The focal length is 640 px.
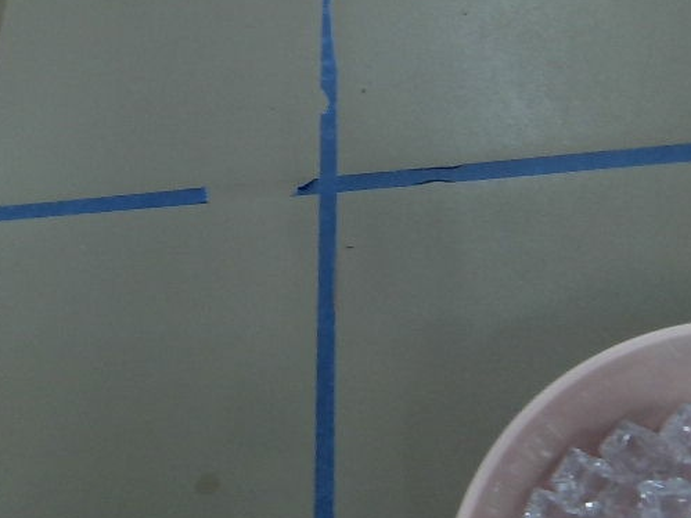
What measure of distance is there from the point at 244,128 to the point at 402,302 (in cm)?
14.4

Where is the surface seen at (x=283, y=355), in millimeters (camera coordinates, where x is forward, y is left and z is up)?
(333, 32, -50)

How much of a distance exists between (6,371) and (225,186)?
0.162 m

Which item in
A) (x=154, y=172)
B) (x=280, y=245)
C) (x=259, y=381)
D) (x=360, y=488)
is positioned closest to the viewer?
(x=360, y=488)

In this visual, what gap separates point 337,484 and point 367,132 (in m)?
0.190

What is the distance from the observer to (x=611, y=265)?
1.030 ft

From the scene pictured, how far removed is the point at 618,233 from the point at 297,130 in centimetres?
18.4

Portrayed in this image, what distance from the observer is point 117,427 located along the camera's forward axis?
0.338m

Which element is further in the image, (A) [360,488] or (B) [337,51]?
(B) [337,51]

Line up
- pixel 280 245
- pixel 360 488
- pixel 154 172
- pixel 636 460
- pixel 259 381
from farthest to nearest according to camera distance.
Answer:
pixel 154 172 → pixel 280 245 → pixel 259 381 → pixel 360 488 → pixel 636 460

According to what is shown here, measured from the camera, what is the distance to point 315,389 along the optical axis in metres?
0.324

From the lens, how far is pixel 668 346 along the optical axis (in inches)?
8.31

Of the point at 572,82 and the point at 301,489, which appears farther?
the point at 572,82

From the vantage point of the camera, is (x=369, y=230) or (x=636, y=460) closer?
(x=636, y=460)

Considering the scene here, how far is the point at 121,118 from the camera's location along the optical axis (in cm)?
40.3

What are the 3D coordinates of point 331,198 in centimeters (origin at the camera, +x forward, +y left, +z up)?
(35.6, 0.8, 3.3)

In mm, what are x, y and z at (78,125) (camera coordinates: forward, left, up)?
(408, 170, 85)

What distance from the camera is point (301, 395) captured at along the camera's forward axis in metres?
0.324

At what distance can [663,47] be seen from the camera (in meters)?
0.345

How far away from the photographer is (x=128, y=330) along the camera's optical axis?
1.165ft

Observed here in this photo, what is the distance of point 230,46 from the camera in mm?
404

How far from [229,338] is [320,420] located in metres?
0.067

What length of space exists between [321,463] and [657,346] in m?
0.169
